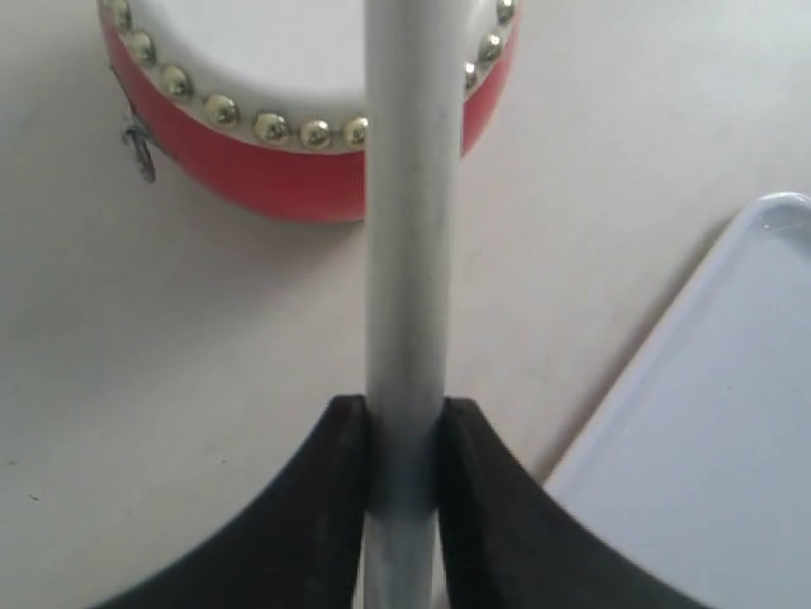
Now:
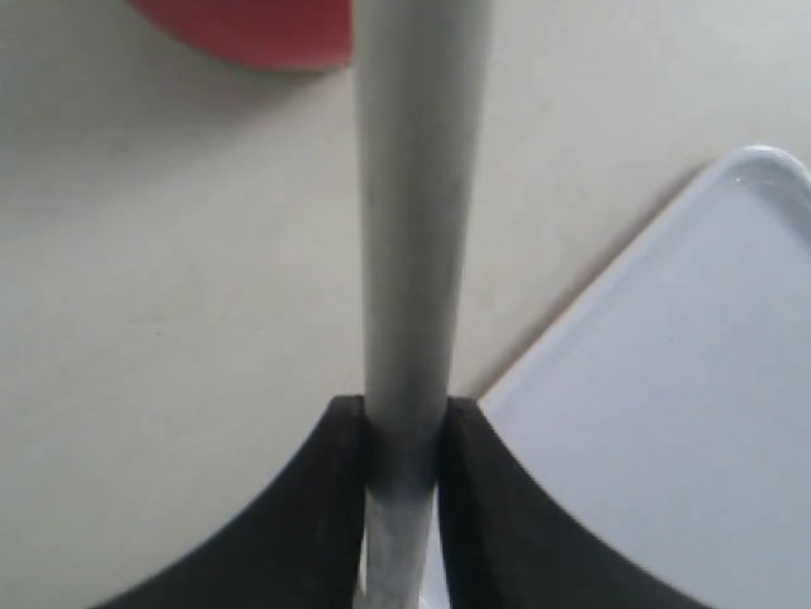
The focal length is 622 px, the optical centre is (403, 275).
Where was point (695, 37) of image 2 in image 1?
[699, 99]
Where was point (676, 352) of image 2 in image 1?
[735, 406]
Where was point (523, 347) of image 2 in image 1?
[584, 419]
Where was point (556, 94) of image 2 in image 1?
[577, 167]
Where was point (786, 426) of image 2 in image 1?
out of view
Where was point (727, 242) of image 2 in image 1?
[766, 290]
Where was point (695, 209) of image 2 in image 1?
[728, 261]
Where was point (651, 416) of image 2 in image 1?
[723, 476]
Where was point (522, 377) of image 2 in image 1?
[588, 451]
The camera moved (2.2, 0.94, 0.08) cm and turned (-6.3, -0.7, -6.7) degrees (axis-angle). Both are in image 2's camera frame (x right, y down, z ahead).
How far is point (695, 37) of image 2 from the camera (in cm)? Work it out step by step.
Same point in image 1: (699, 99)
Lens distortion: small
Without the rotation = (699, 99) rotated by (6.3, 0.7, 6.7) degrees = (742, 60)
Parallax in x = 742 − 695 = 47 px
Pixels from centre = 742 − 403 = 339 px
Depth = (focal length × move right − pixels from centre × move ahead) / parallax = (622 × 2.2 − 339 × 0.08) / 47 = (1368.4 − 27.12) / 47 = 1341.28 / 47 = 28.5 cm
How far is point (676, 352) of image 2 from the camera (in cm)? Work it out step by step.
Same point in image 1: (735, 406)
Lens distortion: small
Without the rotation = (735, 406) rotated by (6.3, 0.7, 6.7) degrees = (725, 374)
Parallax in x = 725 − 676 = 49 px
Pixels from centre = 725 − 403 = 322 px
Depth = (focal length × move right − pixels from centre × move ahead) / parallax = (622 × 2.2 − 322 × 0.08) / 49 = (1368.4 − 25.76) / 49 = 1342.64 / 49 = 27.4 cm
